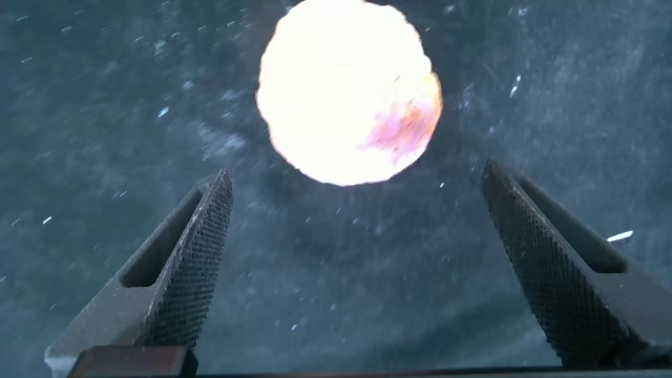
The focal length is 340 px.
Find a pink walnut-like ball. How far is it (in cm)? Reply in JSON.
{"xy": [349, 93], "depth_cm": 11.8}
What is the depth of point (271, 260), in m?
0.191
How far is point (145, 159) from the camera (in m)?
0.160
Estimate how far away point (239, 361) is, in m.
0.213
